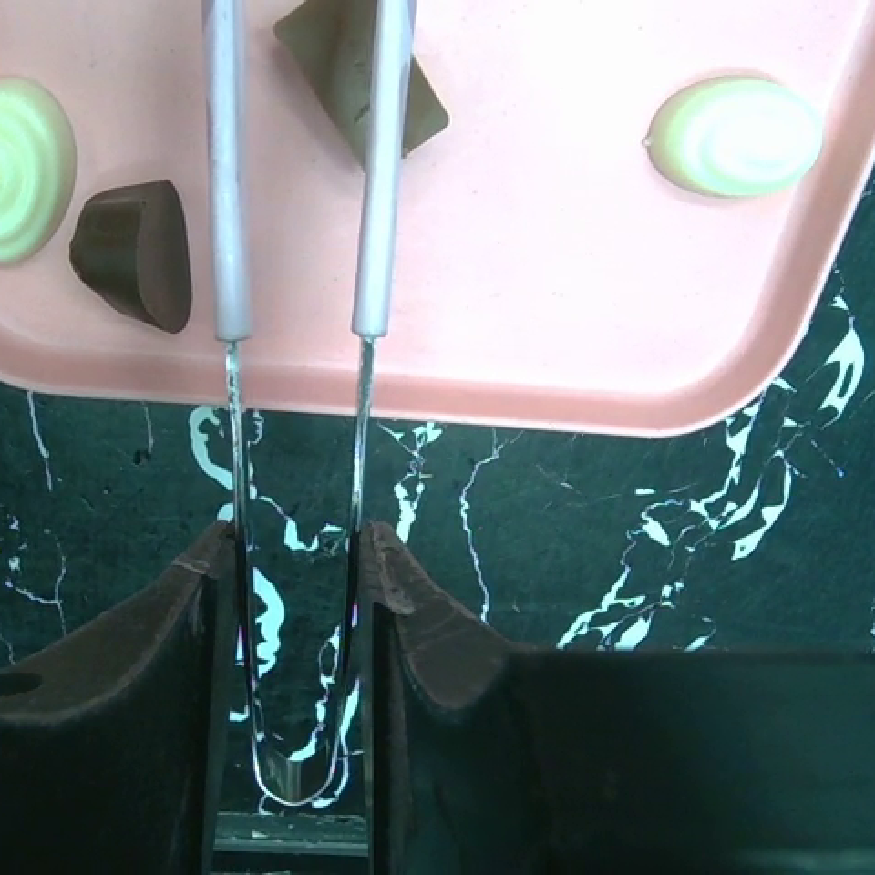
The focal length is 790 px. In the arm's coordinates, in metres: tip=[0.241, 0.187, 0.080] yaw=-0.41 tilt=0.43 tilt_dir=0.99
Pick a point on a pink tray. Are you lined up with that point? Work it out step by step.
Pink tray: at (607, 296)
Going straight down, the gripper lands at: (287, 422)
Error right in the image ~ 0.084 m
Error up in the image ~ 0.026 m
Image right, in the arm's axes = (cos(yaw), sin(yaw)) = (cos(-0.41), sin(-0.41)) = (0.917, -0.399)
Image up, in the arm's axes = (-sin(yaw), cos(yaw)) = (0.399, 0.917)
Move = error right * image right + error up * image up = 0.084 * (0.917, -0.399) + 0.026 * (0.399, 0.917) = (0.087, -0.010) m
New position = tip + move = (0.241, 0.187) + (0.087, -0.010) = (0.328, 0.177) m
Length of the move = sqrt(0.087**2 + (-0.010)**2) = 0.088 m
Lined up (within 0.02 m)? 0.088 >= 0.02, so no
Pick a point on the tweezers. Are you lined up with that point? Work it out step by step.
Tweezers: at (296, 775)
Going straight down, the gripper lands at: (287, 422)
Error right in the image ~ -0.001 m
Error up in the image ~ -0.145 m
Image right, in the arm's axes = (cos(yaw), sin(yaw)) = (cos(-0.41), sin(-0.41)) = (0.917, -0.399)
Image up, in the arm's axes = (-sin(yaw), cos(yaw)) = (0.399, 0.917)
Move = error right * image right + error up * image up = -0.001 * (0.917, -0.399) + (-0.145) * (0.399, 0.917) = (-0.059, -0.133) m
New position = tip + move = (0.241, 0.187) + (-0.059, -0.133) = (0.182, 0.054) m
Length of the move = sqrt((-0.059)**2 + (-0.133)**2) = 0.145 m
Lined up (within 0.02 m)? 0.145 >= 0.02, so no
